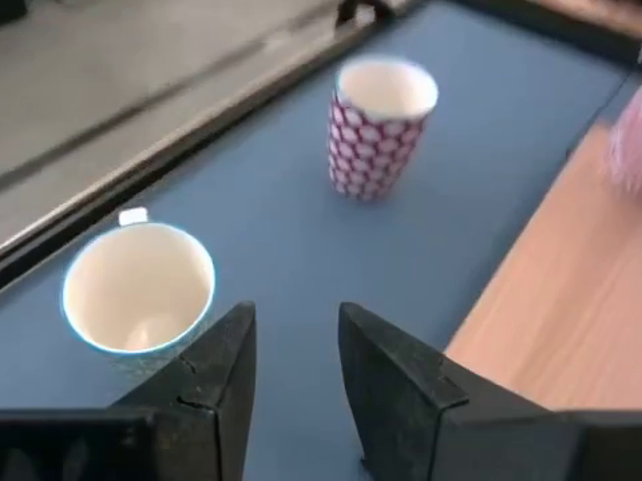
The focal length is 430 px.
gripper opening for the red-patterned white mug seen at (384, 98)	7.4cm
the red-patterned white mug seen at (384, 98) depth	34.0cm
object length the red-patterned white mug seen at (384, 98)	12.1cm
